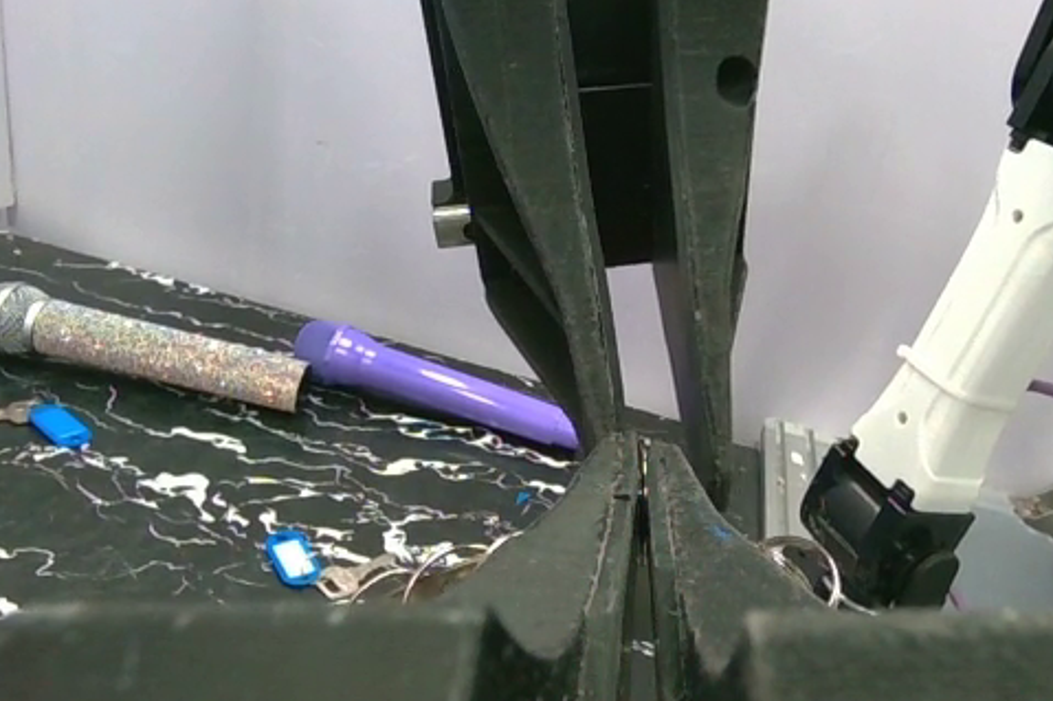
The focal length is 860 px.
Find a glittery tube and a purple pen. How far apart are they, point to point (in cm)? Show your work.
Glittery tube: pixel (75, 335), depth: about 60.1 cm
Purple pen: pixel (344, 357), depth: about 65.9 cm
Gap in the image plane: about 17.1 cm
Depth gap = 65.9 - 60.1 = 5.8 cm
Distance = sqrt(gap in the image plane^2 + depth gap^2) = sqrt(17.1^2 + 5.8^2) = 18.1 cm
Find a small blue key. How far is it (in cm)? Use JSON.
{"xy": [56, 423], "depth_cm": 55.4}
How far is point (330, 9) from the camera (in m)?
0.682
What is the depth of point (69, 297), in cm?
70.0
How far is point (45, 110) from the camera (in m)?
0.765
